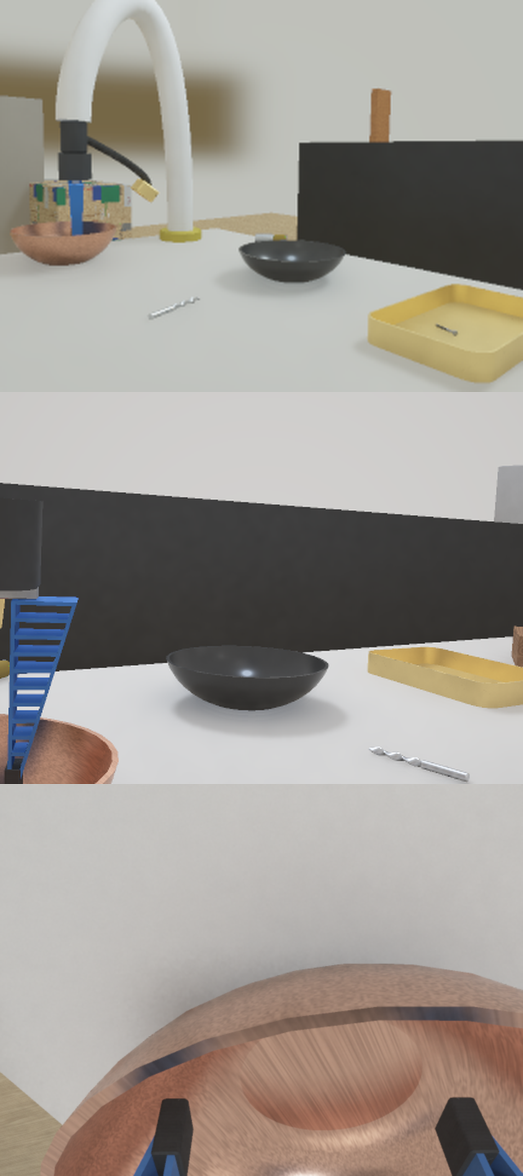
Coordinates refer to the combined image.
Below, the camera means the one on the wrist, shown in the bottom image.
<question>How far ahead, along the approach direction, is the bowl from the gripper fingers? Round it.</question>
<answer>1 inch</answer>
